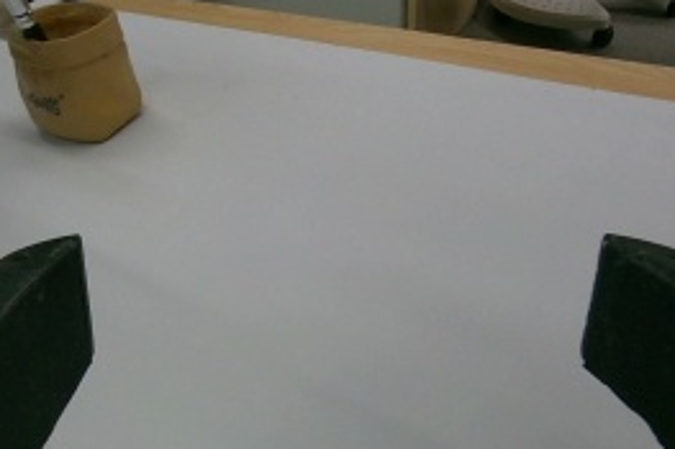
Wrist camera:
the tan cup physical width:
7.8 centimetres
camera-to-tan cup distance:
35.9 centimetres
